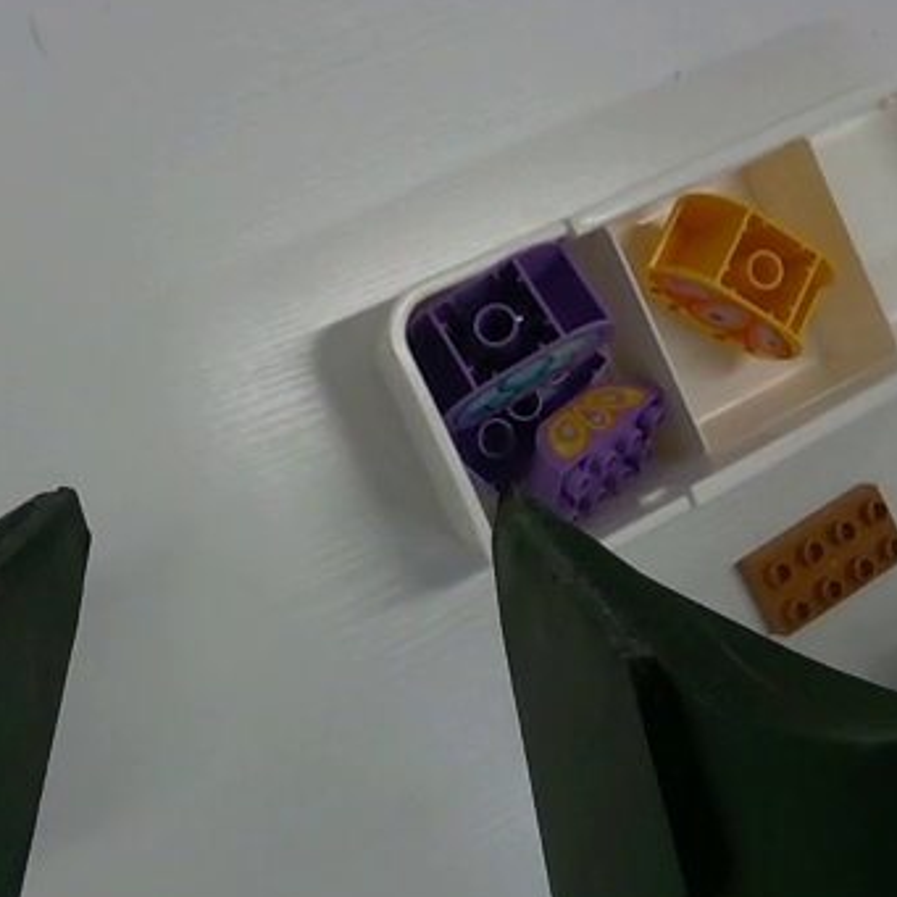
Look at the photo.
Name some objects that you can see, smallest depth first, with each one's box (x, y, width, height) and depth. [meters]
1. purple toy block: [408, 242, 205, 200]; 0.313 m
2. purple toy block: [521, 381, 145, 140]; 0.324 m
3. yellow toy block: [647, 192, 187, 168]; 0.353 m

